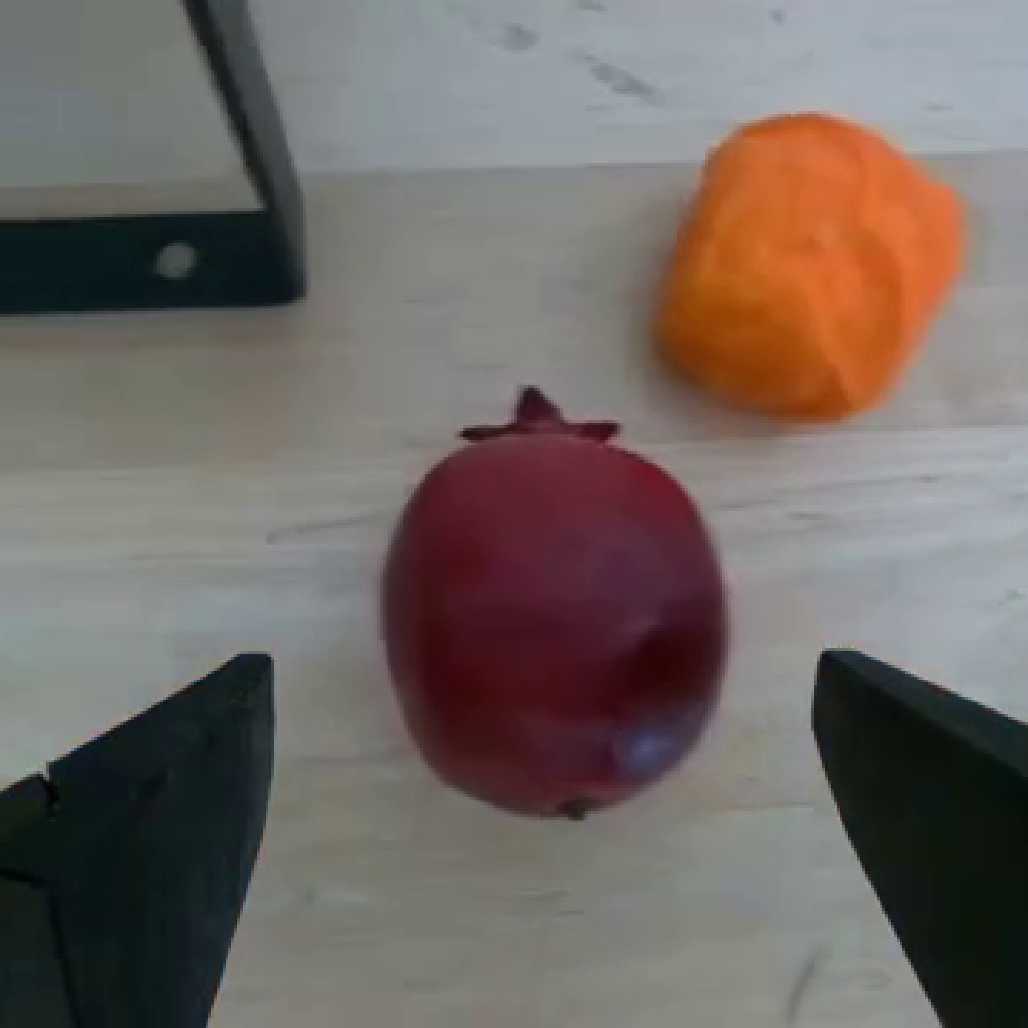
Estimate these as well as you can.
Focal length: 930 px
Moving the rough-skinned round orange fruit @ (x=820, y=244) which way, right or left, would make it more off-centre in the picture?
Right.
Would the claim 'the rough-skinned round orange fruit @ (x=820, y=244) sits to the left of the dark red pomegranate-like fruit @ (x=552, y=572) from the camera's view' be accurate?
No.
